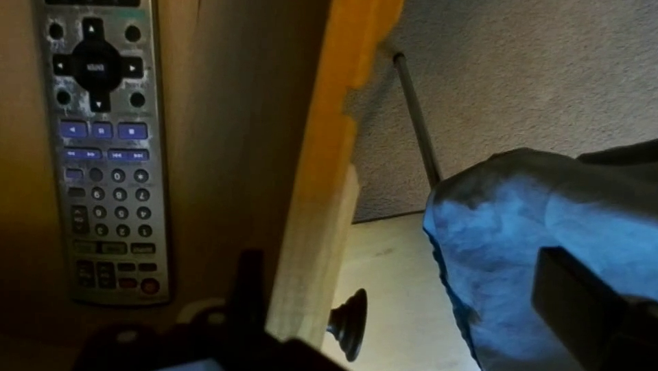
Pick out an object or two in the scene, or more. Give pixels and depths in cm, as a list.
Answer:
- silver remote control [106, 176]: 24.1 cm

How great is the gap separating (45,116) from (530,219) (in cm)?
25.7

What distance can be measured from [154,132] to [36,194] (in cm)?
7.2

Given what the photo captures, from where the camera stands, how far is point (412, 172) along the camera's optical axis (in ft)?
2.815

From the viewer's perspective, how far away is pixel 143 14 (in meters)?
0.223

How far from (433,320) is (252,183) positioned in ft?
1.008

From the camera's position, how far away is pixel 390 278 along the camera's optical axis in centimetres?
47.1

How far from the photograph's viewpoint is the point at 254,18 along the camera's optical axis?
23.0 centimetres

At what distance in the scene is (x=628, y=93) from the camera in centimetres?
84.0

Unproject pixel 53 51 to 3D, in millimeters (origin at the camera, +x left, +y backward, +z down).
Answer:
(125, -226, -61)

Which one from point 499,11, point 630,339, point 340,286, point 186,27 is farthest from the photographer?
point 499,11

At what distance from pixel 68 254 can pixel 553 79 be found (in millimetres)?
788

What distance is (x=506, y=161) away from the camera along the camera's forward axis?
0.299m

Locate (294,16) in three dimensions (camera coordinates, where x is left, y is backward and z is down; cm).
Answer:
(1.6, -22.9, -7.6)

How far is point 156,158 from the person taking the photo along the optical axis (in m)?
0.239

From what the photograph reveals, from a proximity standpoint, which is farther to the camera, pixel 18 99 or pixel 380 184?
pixel 380 184

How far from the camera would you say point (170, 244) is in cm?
25.3

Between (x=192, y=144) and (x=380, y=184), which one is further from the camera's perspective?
(x=380, y=184)
